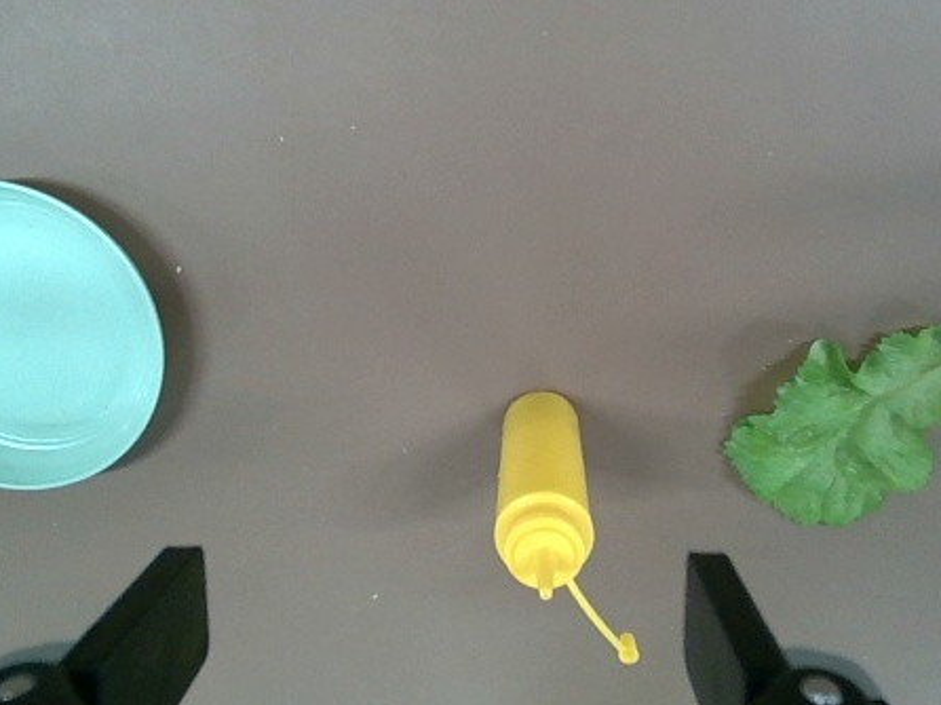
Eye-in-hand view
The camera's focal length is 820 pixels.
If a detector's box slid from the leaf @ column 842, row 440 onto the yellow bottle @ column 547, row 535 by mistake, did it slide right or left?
Left.
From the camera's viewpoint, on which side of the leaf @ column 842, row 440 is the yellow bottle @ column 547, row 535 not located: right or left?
Right.
